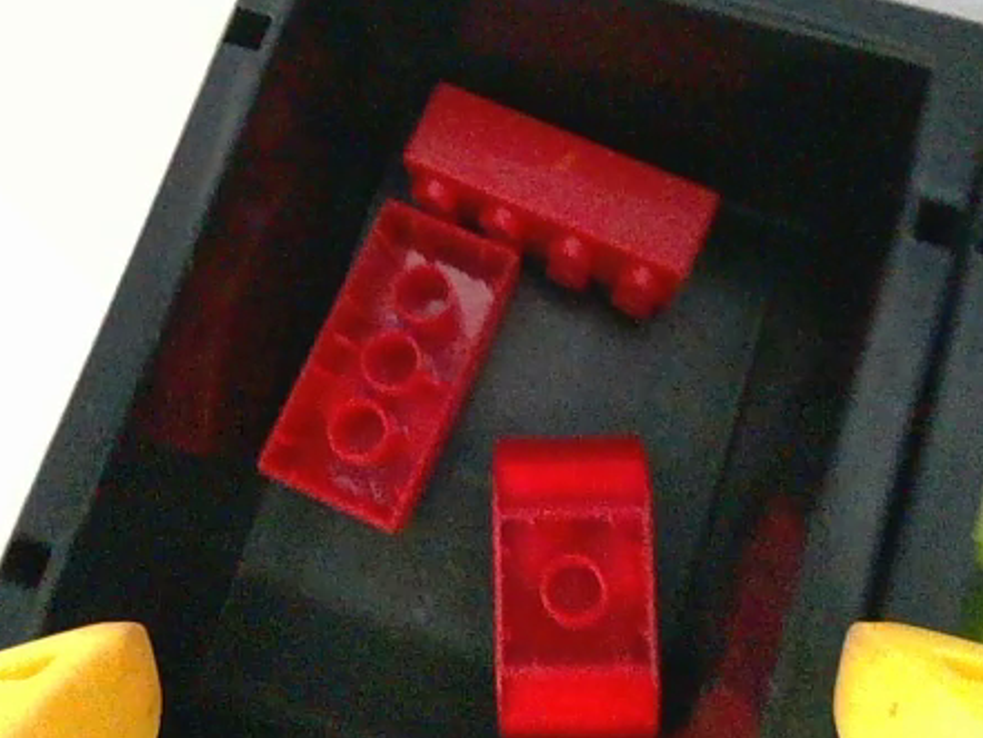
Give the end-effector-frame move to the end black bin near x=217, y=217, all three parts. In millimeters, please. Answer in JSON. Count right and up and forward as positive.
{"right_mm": -45, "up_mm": 29, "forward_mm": 66}
